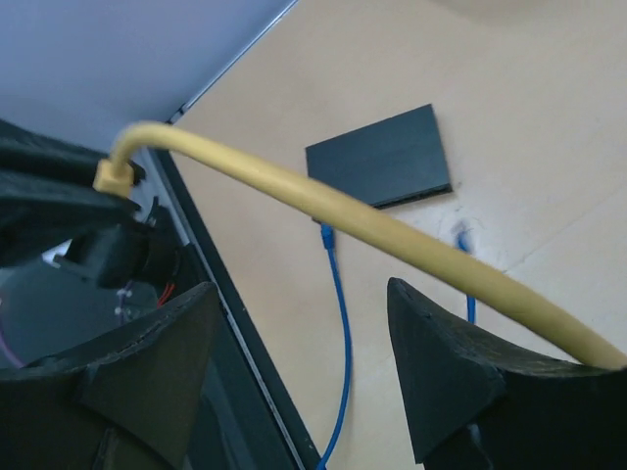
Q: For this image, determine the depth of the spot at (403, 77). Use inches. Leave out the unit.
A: 18.7
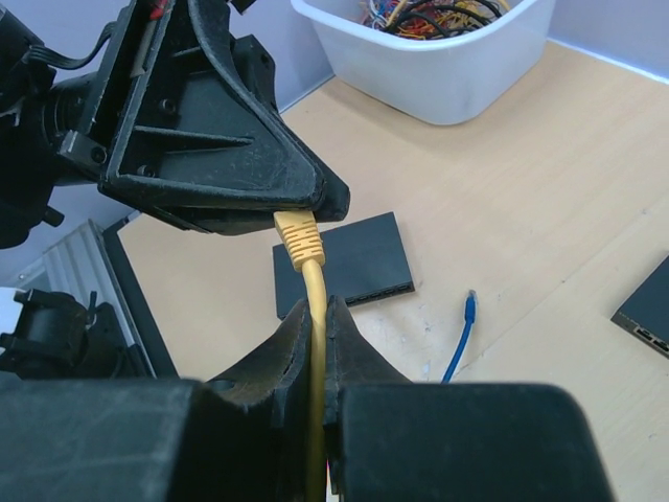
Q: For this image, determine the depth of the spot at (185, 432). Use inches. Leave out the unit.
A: 1.3
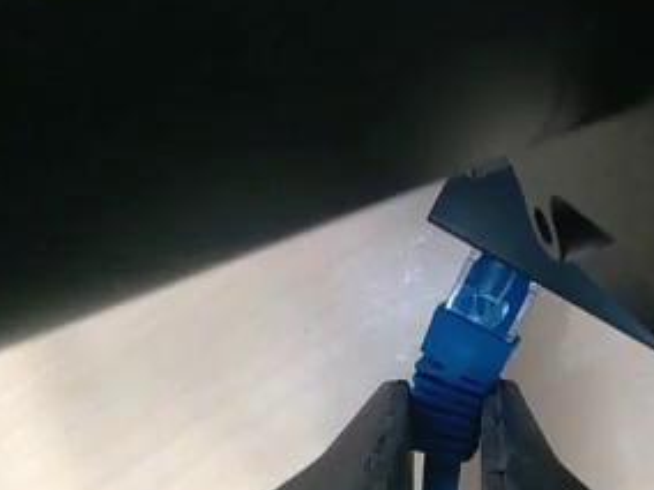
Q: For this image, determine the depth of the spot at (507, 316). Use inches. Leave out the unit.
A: 5.3
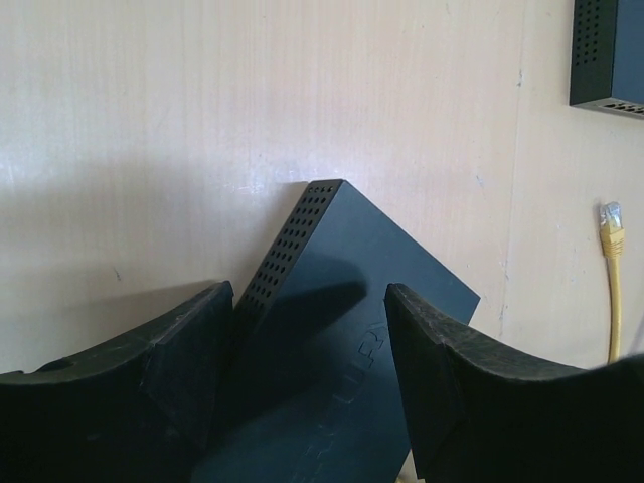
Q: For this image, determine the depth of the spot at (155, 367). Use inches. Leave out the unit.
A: 3.3
